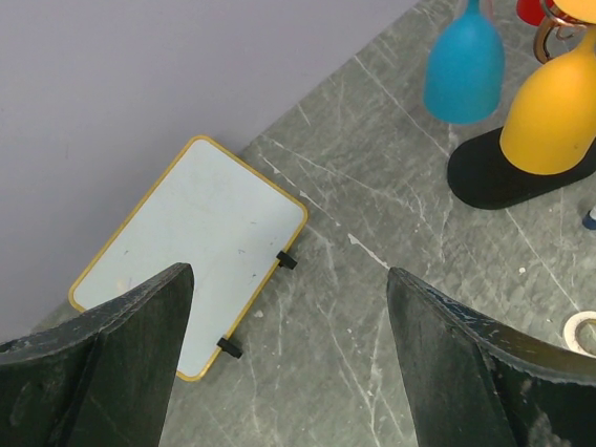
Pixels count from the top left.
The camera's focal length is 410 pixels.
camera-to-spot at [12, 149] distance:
506 millimeters
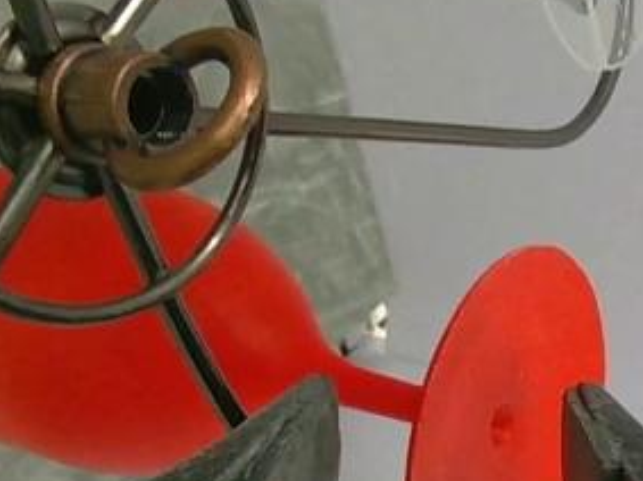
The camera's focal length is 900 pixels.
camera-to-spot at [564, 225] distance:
549 millimeters
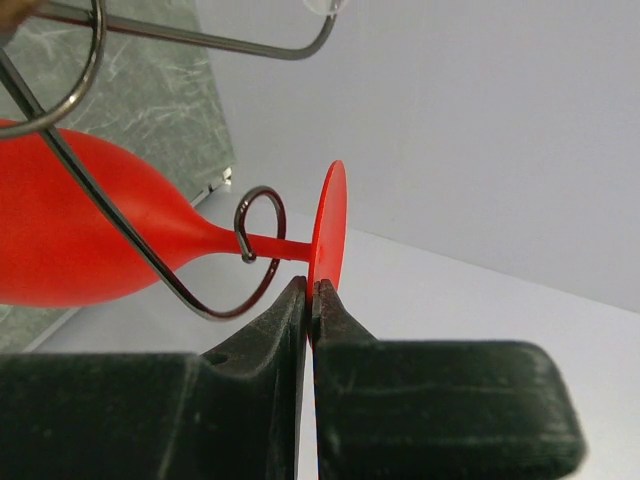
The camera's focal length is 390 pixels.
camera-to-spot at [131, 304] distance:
511 millimeters
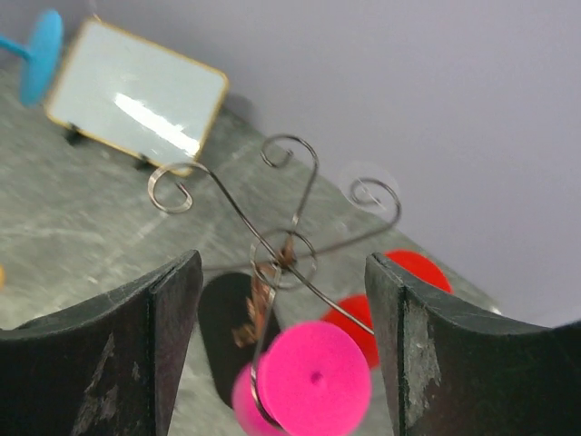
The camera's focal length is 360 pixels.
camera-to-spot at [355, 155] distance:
684 millimeters
